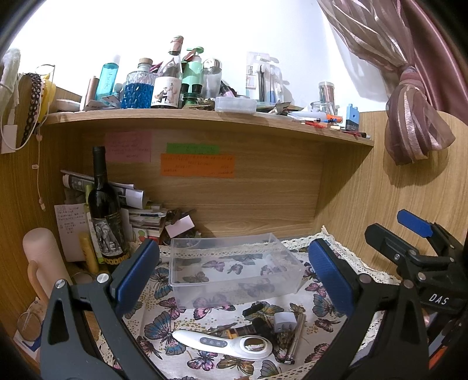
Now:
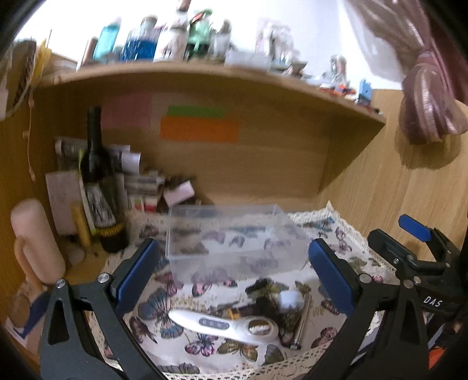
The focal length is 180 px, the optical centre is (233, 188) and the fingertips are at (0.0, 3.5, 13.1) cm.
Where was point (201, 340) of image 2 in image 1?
[202, 356]
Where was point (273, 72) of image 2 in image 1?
[259, 114]
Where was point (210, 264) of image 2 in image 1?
[210, 291]
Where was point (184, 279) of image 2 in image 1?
[186, 304]
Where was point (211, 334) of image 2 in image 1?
[211, 351]
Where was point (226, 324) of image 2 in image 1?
[224, 342]
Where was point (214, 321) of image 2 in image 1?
[214, 340]
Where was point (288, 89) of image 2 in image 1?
[275, 127]
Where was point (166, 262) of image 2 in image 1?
[170, 288]
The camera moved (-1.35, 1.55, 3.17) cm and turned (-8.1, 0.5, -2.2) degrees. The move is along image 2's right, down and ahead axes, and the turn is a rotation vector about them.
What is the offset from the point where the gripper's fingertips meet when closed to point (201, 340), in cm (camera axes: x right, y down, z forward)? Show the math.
Match in image 1: (202, 356)
Lens distortion: too large to triangulate
Depth by eye ≈ 17.7 cm
Right of the camera ≈ -4.4 cm
Down from the camera ≈ 20.7 cm
Offset = (right, down, depth) - fingertips = (-4.4, 20.7, 17.7) - (0.0, 3.5, 13.1) = (-4.4, 17.2, 4.6) cm
Between the fingers? no
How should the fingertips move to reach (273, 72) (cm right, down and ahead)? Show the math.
Match in image 1: (259, 114)
Lens distortion: too large to triangulate
Depth by eye ≈ 22.5 cm
Right of the camera ≈ 5.9 cm
Down from the camera ≈ -17.4 cm
Offset = (right, down, depth) - fingertips = (5.9, -17.4, 22.5) - (0.0, 3.5, 13.1) = (5.9, -20.9, 9.4) cm
Between the fingers? no
